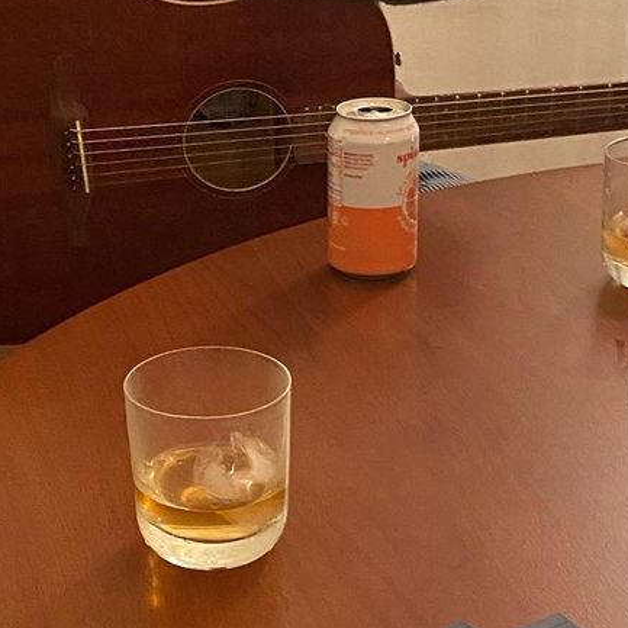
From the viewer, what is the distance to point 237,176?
130 centimetres

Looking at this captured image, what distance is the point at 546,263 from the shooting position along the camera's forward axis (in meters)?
1.03

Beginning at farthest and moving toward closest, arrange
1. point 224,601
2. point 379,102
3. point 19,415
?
point 379,102 → point 19,415 → point 224,601

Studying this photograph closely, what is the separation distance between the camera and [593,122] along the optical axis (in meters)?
1.37

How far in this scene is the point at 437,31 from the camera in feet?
7.53

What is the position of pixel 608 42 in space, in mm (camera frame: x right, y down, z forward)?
(491, -455, 2175)

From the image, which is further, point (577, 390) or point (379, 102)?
point (379, 102)

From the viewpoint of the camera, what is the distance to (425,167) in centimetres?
156

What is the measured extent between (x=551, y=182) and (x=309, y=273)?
318 mm

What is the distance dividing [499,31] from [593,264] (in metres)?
1.31

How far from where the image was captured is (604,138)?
2197mm

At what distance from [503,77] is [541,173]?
1080 mm

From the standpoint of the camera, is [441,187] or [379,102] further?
[441,187]

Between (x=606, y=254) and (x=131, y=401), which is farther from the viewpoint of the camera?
(x=606, y=254)

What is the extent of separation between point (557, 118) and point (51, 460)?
774 mm

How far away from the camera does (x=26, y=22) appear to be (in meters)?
1.24

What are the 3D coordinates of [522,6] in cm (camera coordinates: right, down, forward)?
(36, -53, 221)

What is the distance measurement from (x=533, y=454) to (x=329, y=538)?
15cm

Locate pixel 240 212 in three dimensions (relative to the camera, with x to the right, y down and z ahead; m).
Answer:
(-0.07, -0.10, 1.28)

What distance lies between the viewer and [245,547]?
667 mm

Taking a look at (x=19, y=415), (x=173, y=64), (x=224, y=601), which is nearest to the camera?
(x=224, y=601)

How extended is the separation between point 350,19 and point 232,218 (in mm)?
239

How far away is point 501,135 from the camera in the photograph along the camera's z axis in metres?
1.35
